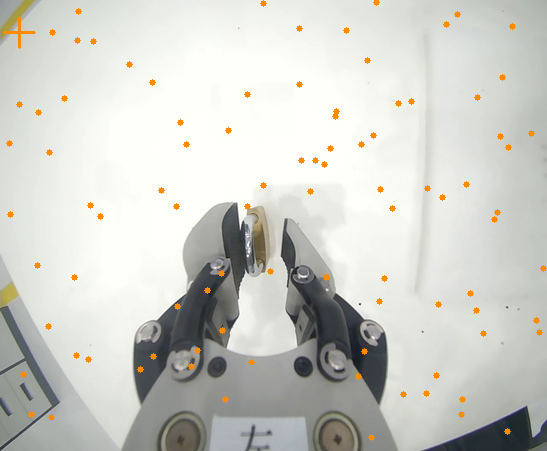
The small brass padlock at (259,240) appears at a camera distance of 122 mm.
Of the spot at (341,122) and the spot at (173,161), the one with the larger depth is the spot at (173,161).
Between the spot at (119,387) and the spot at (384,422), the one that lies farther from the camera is the spot at (119,387).
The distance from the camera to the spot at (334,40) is 145 mm.
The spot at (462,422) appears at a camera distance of 172 mm.
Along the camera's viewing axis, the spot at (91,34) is 174 mm out.
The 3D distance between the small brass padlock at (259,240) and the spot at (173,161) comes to 117 mm.
